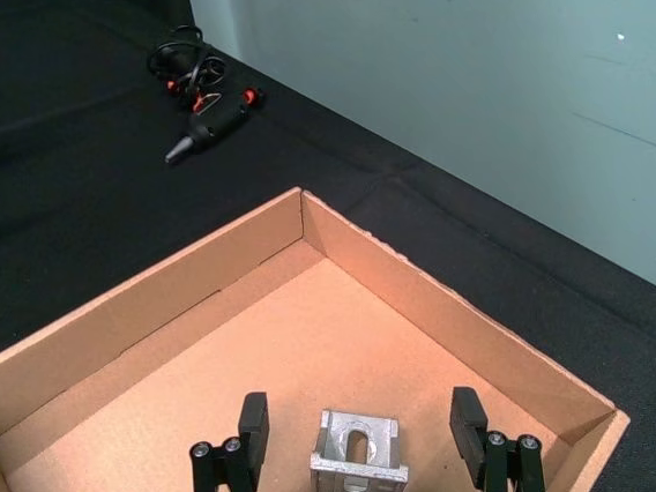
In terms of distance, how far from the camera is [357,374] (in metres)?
0.232

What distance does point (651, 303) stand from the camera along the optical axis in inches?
10.68

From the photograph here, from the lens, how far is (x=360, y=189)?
13.37 inches

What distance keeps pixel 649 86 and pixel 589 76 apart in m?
0.058

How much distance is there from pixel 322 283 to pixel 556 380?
5.24 inches

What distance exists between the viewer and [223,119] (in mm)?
376

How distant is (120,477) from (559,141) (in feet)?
1.860

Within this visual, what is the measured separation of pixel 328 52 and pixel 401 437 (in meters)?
0.711

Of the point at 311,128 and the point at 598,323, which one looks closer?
the point at 598,323

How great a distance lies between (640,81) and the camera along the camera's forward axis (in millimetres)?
462

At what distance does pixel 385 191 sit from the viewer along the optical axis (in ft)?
1.111

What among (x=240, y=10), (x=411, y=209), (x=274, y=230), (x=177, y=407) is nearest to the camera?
(x=177, y=407)

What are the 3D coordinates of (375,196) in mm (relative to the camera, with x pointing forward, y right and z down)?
(335, 35, -36)

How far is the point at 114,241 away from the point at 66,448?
0.445ft

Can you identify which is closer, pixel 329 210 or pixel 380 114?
pixel 329 210

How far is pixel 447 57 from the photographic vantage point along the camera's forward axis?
24.18 inches

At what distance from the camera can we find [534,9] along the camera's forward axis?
503mm

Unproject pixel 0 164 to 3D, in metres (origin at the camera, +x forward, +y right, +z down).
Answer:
(0.352, -0.257, -0.064)

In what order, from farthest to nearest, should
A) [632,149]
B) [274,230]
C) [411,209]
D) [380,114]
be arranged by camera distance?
[380,114] → [632,149] → [411,209] → [274,230]

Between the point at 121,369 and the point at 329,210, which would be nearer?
the point at 121,369

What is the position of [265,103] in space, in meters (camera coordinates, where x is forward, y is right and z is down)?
(0.426, -0.059, -0.134)

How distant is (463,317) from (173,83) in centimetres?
31.0

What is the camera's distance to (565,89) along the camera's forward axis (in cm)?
52.1
